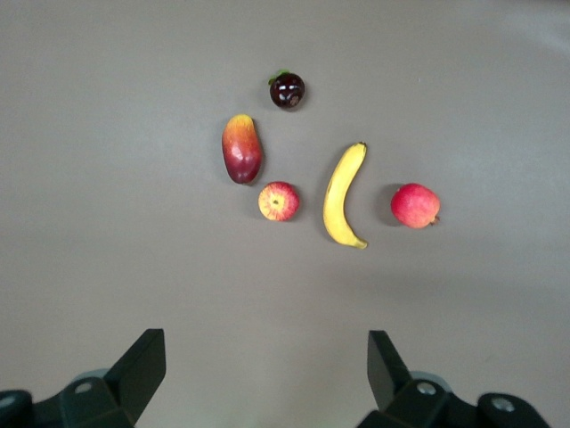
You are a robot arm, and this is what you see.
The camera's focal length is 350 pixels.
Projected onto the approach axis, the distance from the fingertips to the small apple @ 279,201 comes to 434 mm.
